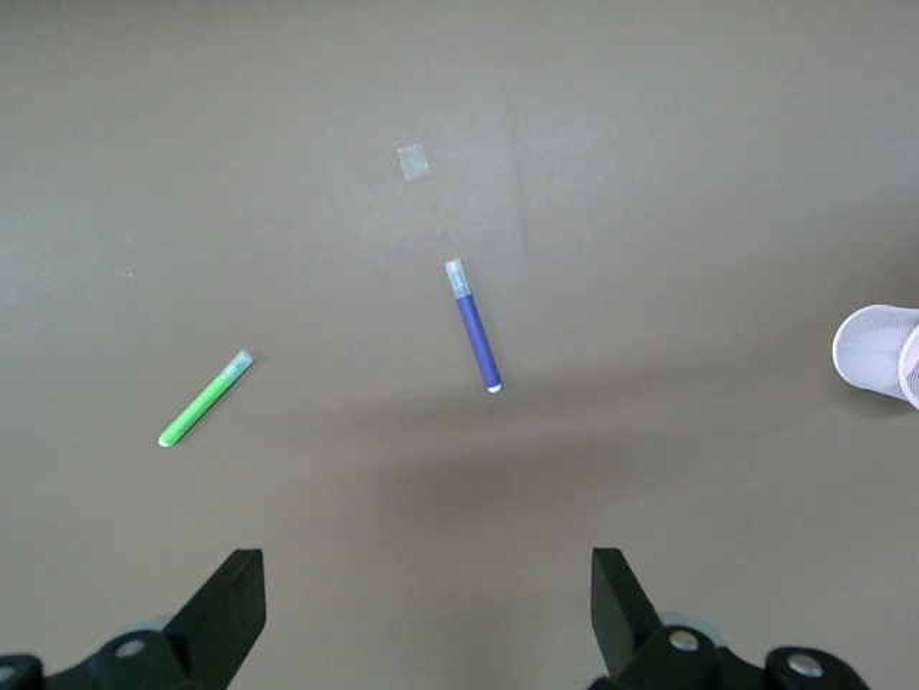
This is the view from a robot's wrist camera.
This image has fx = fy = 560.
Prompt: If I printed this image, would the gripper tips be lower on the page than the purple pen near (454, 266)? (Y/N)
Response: Y.

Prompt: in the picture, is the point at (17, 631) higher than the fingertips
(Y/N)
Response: N.

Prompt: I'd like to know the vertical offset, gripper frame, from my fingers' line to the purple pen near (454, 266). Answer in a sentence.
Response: The tool-frame vertical offset from the gripper line to the purple pen comes out to 11.0 centimeters up.

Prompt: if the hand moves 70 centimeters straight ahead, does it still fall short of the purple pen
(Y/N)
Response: N.

